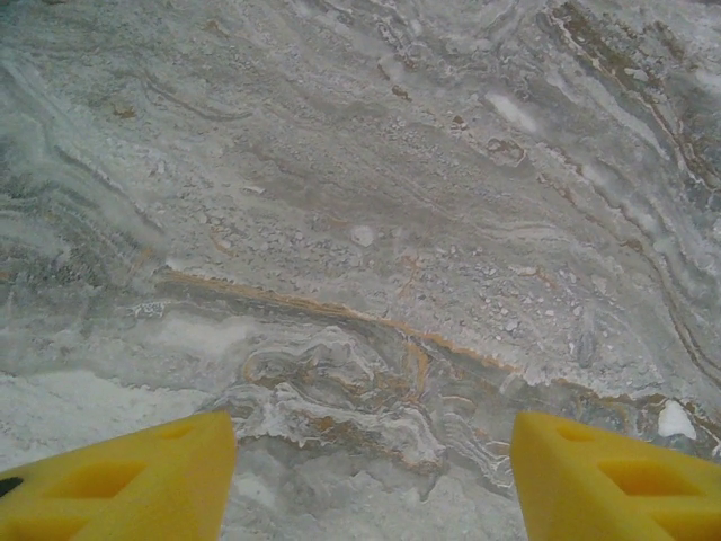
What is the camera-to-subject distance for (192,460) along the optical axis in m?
0.075

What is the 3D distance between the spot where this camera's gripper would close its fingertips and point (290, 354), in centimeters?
9.8

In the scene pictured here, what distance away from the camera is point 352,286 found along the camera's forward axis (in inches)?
7.80

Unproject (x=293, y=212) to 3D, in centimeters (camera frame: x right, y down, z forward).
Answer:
(-3.3, -2.7, 20.1)

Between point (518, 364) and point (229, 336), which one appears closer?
point (229, 336)

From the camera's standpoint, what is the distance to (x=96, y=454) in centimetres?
7.2

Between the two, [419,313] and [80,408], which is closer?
[80,408]

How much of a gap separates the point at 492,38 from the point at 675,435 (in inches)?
9.04

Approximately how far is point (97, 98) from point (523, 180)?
0.208 meters

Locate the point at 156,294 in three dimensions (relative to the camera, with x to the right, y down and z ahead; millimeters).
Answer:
(-86, 10, 180)

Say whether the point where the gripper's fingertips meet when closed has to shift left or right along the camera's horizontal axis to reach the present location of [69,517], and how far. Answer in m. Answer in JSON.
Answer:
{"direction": "left", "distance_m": 0.041}

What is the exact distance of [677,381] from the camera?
0.218 meters

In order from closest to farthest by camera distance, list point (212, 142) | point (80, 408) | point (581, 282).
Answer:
point (80, 408) < point (212, 142) < point (581, 282)

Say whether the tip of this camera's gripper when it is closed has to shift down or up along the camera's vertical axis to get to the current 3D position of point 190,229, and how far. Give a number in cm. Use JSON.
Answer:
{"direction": "up", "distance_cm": 5.3}

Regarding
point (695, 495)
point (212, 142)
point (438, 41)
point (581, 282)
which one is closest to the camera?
point (695, 495)

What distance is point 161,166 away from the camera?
194 millimetres

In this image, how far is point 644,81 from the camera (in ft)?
0.883

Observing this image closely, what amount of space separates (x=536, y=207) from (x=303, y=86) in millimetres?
134

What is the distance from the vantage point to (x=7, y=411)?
15.9 centimetres

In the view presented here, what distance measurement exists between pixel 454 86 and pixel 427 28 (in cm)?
3.8

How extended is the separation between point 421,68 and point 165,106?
131 mm

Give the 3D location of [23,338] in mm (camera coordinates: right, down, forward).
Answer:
(-130, 26, 166)

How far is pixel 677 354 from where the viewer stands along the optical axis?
0.222 m

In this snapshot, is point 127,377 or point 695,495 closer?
point 695,495

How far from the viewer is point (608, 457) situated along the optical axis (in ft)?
0.230

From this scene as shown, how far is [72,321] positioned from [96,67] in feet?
0.381

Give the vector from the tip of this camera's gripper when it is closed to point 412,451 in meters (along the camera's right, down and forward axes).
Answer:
(0.018, 0.041, 0.092)
